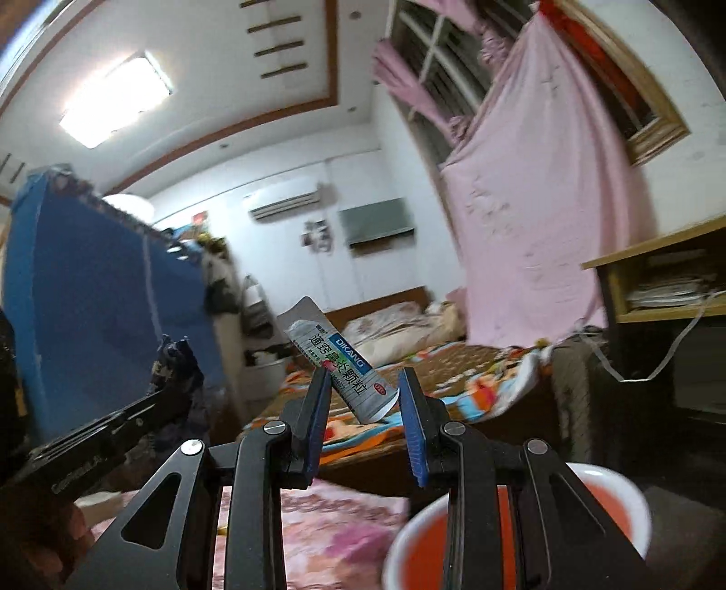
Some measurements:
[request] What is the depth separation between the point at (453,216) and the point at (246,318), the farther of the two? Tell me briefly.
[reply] Approximately 2.6 feet.
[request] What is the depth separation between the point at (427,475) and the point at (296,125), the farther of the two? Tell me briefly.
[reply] Approximately 8.8 feet.
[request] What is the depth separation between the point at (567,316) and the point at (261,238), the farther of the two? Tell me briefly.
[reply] Approximately 6.1 feet.
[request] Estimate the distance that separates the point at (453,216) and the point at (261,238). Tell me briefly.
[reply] approx 6.5 feet
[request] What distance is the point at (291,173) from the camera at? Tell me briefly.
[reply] Roughly 9.5 feet from the viewpoint.
